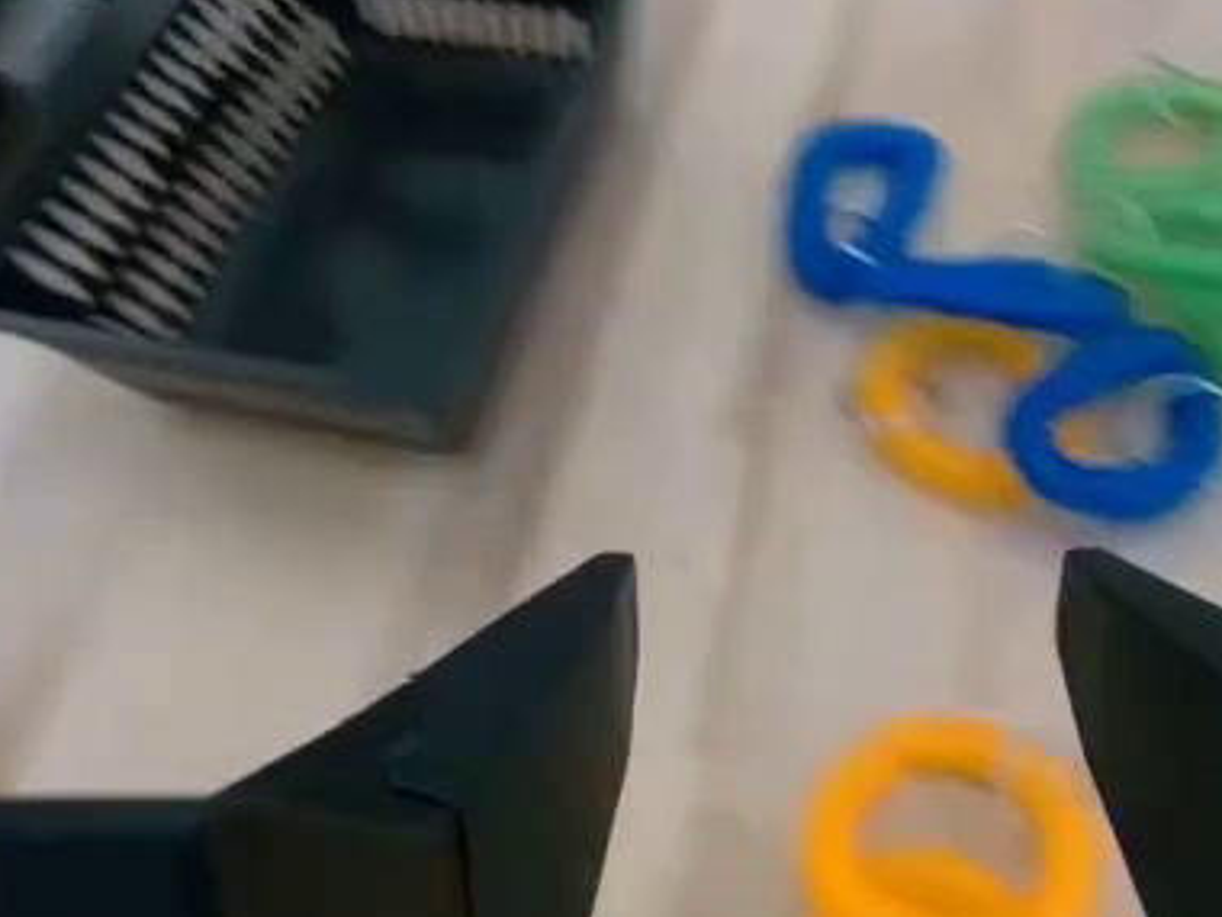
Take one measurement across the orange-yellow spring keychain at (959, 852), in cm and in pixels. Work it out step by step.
Real span ≈ 5.6 cm
Edge pixels: (805, 852), (1098, 852)
Span in pixels = 1098 − 805 = 293 px
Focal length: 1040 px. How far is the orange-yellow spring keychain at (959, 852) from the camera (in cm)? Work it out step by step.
Depth = focal length × real span / span in pixels = 1040 × 5.6 / 293 = 19.9 cm
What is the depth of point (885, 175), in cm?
28.3
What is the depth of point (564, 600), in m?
0.091
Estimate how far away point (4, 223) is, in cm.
22.2
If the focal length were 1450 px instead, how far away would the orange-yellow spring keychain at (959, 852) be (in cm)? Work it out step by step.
Depth = focal length × real span / span in pixels = 1450 × 5.6 / 293 = 27.7 cm
